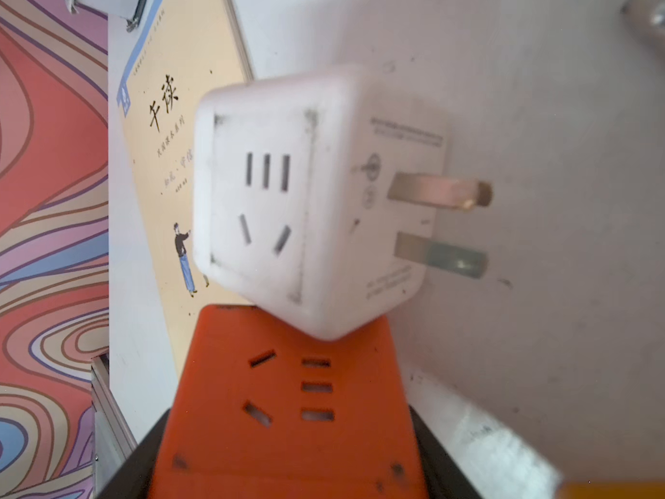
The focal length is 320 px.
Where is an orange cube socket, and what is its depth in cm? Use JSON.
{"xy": [290, 401], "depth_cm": 7.3}
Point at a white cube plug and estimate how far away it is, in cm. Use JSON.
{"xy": [290, 202], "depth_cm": 7.6}
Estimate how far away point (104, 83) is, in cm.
36.2
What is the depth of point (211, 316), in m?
0.093
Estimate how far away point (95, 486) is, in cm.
50.8
